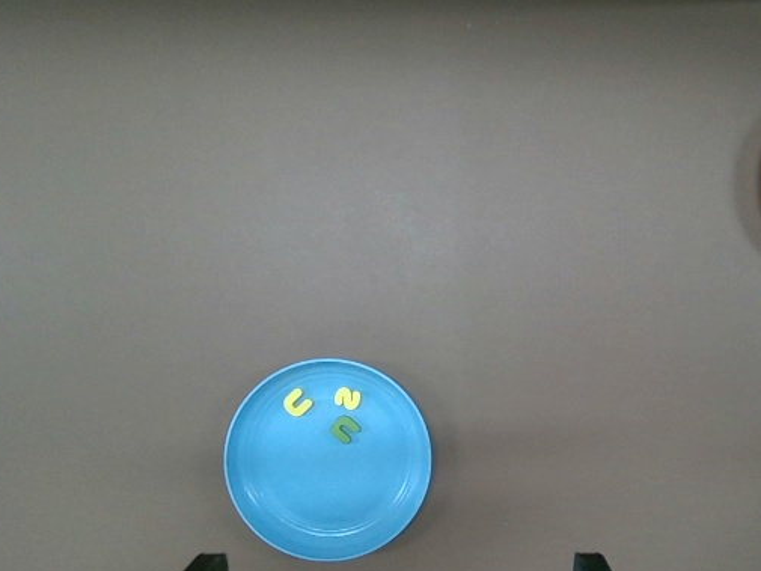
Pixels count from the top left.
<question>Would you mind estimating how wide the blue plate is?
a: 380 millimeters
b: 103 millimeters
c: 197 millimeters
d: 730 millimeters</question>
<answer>c</answer>
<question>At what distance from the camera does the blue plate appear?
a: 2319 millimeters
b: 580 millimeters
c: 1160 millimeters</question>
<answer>b</answer>
